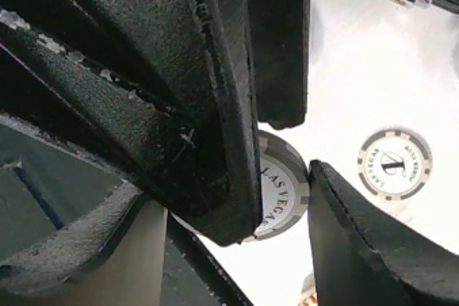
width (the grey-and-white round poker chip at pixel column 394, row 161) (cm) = 4
